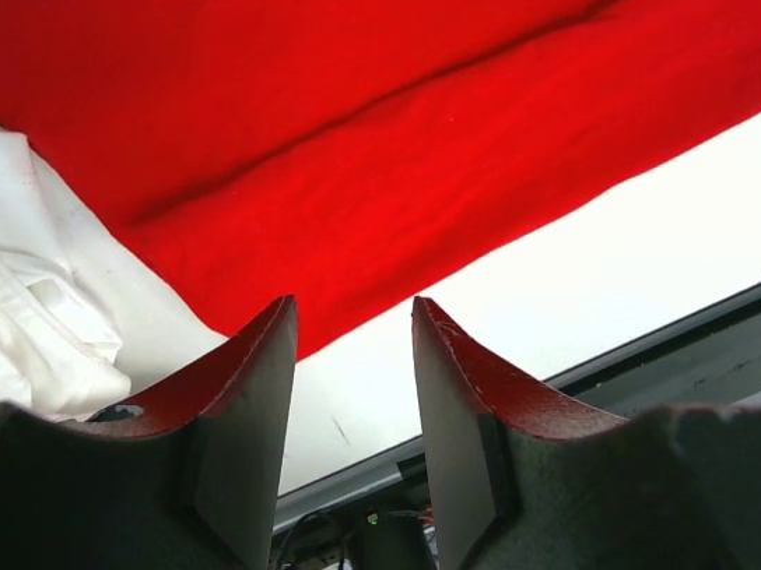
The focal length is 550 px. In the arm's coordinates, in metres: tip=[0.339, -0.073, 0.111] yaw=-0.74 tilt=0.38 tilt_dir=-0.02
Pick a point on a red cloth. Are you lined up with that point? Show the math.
Red cloth: at (319, 101)
Going straight down, the gripper lands at: (288, 152)
Gap right in the picture: about 0.013 m
Gap up in the picture: about 0.020 m
Picture right, in the arm's axes = (cos(yaw), sin(yaw)) = (cos(-0.74), sin(-0.74)) = (0.738, -0.674)
Picture up, in the arm's axes = (-sin(yaw), cos(yaw)) = (0.674, 0.738)
Move = gap right * picture right + gap up * picture up = 0.013 * (0.738, -0.674) + 0.020 * (0.674, 0.738) = (0.023, 0.006) m
New position = tip + move = (0.339, -0.073) + (0.023, 0.006) = (0.362, -0.067) m
Distance to move = sqrt(0.023^2 + 0.006^2) = 0.024 m
Lined up (within 0.02 m)? 0.024 >= 0.02, so no
